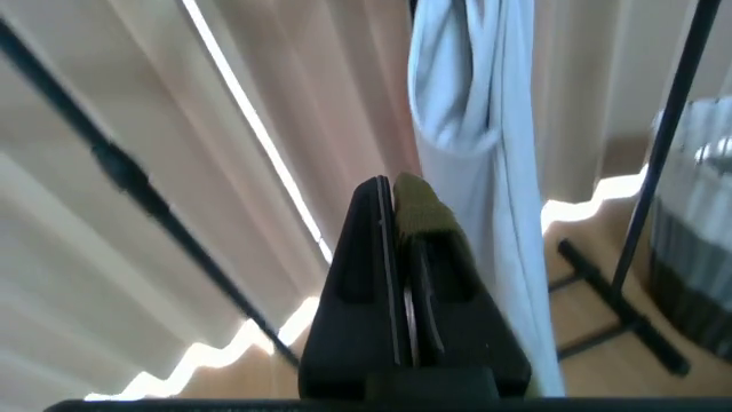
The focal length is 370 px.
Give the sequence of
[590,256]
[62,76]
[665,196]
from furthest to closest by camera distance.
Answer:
[590,256]
[665,196]
[62,76]

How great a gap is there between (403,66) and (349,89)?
0.109 metres

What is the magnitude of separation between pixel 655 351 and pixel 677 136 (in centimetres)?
47.3

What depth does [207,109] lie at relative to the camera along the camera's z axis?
66.6 centimetres

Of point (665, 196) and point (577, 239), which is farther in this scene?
point (577, 239)

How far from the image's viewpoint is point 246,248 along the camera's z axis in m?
0.883

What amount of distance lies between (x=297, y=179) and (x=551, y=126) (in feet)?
1.991

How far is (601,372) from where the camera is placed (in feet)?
2.714

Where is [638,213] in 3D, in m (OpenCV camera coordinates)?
(0.548, 0.015, 0.728)

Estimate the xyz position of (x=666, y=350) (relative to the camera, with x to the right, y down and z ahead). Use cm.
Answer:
(67.2, 31.9, 81.1)

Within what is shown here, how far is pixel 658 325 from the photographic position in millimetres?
858

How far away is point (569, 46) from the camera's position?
0.757 m

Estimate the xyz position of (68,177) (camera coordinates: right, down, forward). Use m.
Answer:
(-0.534, -0.051, 0.677)

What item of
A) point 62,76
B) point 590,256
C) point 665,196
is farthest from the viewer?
point 590,256

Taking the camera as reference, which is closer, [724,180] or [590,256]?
[724,180]

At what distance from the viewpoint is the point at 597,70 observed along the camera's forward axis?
808 millimetres

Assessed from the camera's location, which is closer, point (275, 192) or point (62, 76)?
point (62, 76)

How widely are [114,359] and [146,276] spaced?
1.149 ft

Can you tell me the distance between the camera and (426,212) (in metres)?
0.109

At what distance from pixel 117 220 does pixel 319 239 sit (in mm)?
432

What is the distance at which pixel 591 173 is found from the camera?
101.1cm

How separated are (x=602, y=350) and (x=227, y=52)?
3.302 ft

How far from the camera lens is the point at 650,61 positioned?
2.669 ft
